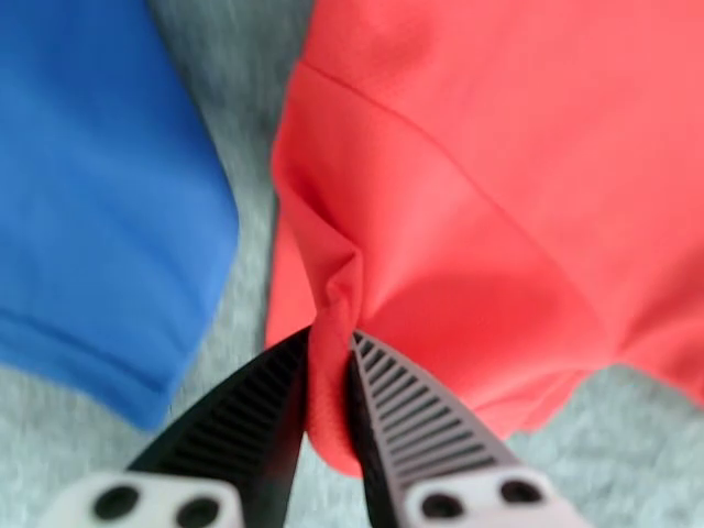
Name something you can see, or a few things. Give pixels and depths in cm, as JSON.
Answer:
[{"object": "blue shirt", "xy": [89, 186], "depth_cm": 14.7}, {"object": "red shirt", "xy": [484, 186], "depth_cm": 14.6}]

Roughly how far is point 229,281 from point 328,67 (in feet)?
0.247

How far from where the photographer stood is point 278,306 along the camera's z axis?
0.539 feet

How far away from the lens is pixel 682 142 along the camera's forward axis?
14.0 centimetres

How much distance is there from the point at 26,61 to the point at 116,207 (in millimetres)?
44

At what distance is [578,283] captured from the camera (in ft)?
0.525

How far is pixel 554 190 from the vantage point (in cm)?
14.8

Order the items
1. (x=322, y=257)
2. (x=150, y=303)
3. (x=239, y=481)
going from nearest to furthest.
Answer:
(x=239, y=481), (x=322, y=257), (x=150, y=303)

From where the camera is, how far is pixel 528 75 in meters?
0.134

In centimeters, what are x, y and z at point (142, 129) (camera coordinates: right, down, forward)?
(-5.6, -3.6, 13.9)

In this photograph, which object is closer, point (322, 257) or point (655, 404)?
point (322, 257)

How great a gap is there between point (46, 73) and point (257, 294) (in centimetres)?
8.5

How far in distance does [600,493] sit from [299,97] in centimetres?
20.4

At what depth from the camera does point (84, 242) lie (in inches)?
6.12

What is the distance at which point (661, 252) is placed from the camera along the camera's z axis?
0.155m

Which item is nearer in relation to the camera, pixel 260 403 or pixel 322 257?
pixel 260 403

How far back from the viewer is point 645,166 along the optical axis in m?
0.145

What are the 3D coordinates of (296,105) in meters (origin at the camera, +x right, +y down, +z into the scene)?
(-0.012, -0.041, 0.132)
